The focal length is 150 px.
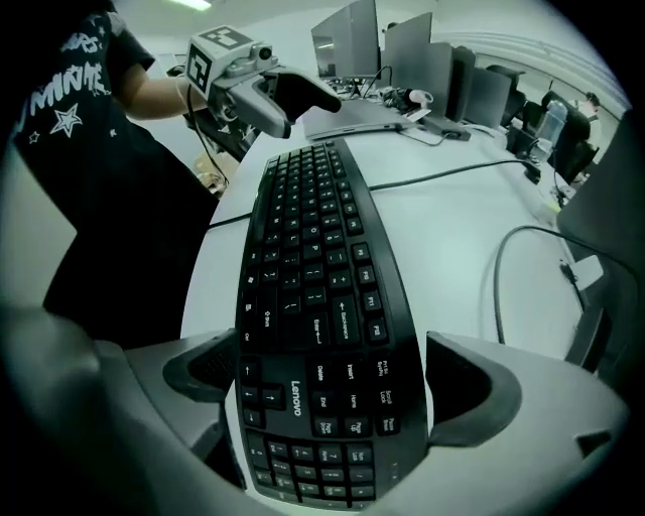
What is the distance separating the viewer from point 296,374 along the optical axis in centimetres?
9.6

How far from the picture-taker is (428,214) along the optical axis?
0.160m

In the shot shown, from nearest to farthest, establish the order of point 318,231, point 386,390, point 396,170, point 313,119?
point 386,390, point 318,231, point 396,170, point 313,119

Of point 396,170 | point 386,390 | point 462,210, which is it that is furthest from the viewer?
point 396,170

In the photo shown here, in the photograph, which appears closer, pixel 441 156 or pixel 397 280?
pixel 397 280

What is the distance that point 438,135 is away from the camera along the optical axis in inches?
9.95

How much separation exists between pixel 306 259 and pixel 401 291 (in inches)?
3.11

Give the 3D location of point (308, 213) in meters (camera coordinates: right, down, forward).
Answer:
(-0.015, -0.043, 0.140)

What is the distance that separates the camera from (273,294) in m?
0.119

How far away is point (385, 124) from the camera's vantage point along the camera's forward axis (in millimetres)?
258

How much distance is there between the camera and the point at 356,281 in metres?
0.114

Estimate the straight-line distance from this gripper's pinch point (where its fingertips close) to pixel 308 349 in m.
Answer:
0.015

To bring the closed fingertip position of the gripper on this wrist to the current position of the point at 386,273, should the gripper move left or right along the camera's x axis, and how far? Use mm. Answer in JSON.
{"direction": "right", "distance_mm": 55}

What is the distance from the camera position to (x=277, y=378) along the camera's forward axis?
9.5 cm

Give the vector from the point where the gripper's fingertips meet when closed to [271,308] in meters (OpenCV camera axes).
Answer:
(-0.036, -0.012, 0.009)

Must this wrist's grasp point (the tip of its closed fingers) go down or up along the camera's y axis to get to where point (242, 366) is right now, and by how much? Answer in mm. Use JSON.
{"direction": "down", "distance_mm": 33}

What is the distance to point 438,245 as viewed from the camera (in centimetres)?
14.0

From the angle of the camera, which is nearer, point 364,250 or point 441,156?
point 364,250

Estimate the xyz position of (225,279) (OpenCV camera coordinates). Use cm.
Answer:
(-12.2, 2.6, 16.6)

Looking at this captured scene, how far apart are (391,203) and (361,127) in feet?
0.769

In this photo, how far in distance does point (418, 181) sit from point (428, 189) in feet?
0.065

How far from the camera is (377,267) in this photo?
0.115 metres

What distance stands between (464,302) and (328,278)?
0.427 feet

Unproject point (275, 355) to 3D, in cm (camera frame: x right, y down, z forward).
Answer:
(-3.8, 7.5, 10.2)

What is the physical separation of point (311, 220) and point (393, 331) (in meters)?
0.113

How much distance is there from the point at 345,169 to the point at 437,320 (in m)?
0.177

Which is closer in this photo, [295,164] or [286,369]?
[286,369]
